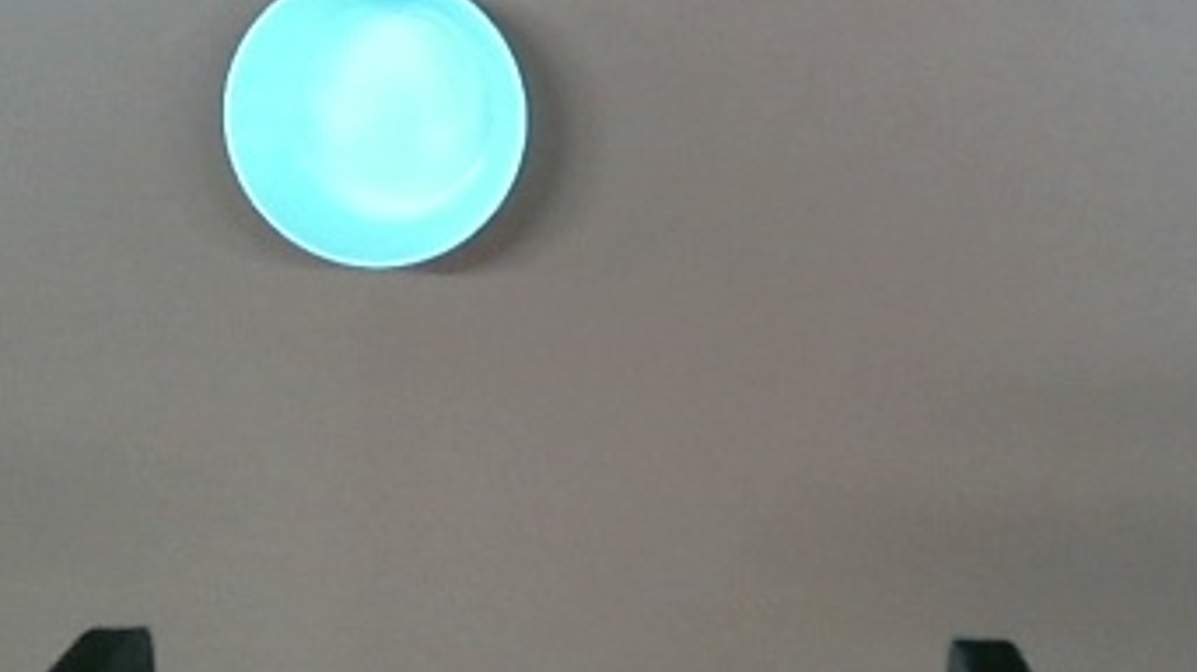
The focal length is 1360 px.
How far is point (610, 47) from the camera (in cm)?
57.7
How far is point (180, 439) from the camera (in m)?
0.593
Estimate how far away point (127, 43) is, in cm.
57.7
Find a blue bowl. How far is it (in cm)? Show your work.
Position in the image: (376, 99)
Edge pixels: (267, 8), (480, 221)
Apparent size = sqrt((480 - 267)^2 + (221 - 8)^2) = 301 px
Actual size: about 12.0 cm
Depth = focal length * actual size / apparent size = 1360 * 12.0 / 301 = 54.2 cm
